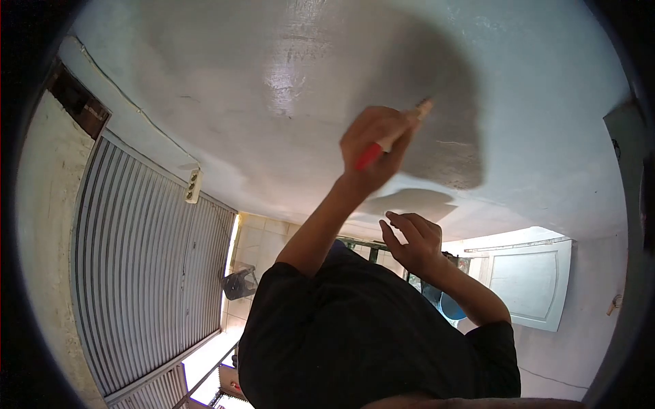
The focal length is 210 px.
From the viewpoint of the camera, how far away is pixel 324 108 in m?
0.397

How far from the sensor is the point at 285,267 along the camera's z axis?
1.204 feet

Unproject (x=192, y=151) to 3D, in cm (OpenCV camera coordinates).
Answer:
(-60.4, -22.7, 71.5)

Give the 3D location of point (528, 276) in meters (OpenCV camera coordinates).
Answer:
(1.778, 0.661, 1.235)

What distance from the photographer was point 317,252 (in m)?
0.352

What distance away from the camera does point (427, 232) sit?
296mm

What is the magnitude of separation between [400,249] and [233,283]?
211.4cm

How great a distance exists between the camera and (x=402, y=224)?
31.0 cm

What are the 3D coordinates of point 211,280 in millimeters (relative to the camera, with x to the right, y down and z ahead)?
(-1387, 839, 1940)

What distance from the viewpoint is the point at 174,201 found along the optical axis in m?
1.244

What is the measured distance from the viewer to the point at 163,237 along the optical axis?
3.772ft

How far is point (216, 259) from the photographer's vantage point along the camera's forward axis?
6.742 feet

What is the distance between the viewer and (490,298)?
0.308 meters
